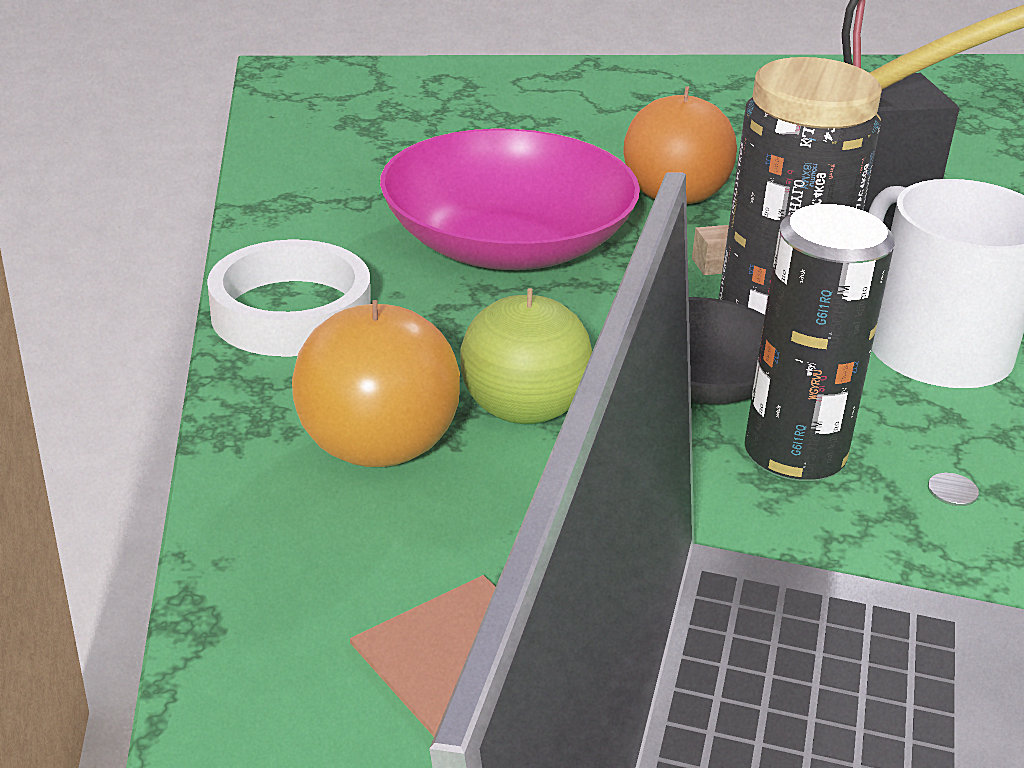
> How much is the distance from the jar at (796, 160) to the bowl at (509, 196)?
0.253 m
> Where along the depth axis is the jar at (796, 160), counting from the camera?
0.740 m
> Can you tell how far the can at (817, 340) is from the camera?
0.651 m
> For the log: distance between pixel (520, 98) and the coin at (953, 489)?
0.535 m
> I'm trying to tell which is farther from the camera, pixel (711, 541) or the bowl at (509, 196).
the bowl at (509, 196)
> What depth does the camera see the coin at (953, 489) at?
0.699 m
